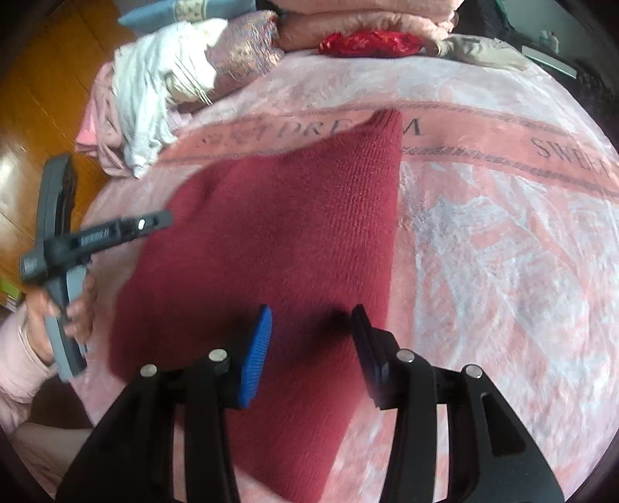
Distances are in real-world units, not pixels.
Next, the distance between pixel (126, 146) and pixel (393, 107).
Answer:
27.3 in
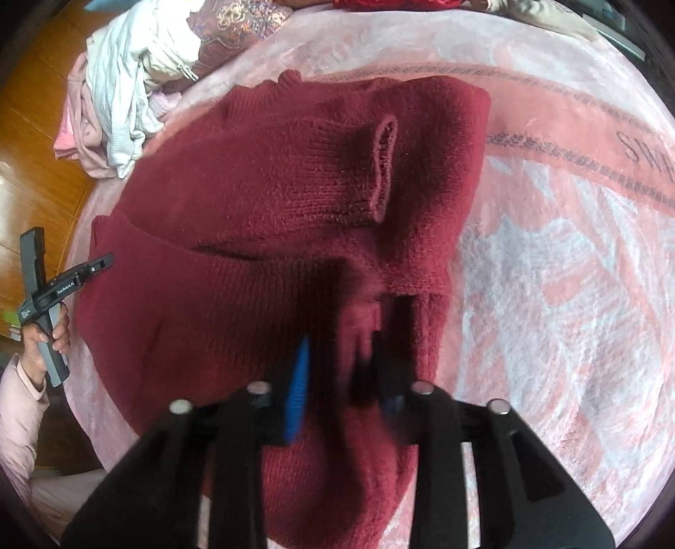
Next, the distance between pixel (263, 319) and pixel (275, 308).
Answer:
0.4 in
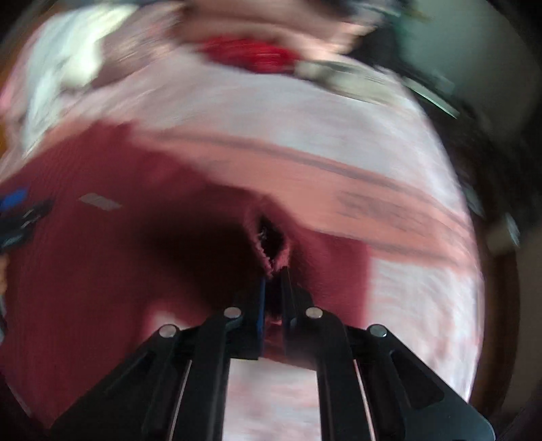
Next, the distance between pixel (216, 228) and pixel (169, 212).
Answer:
2.3 in
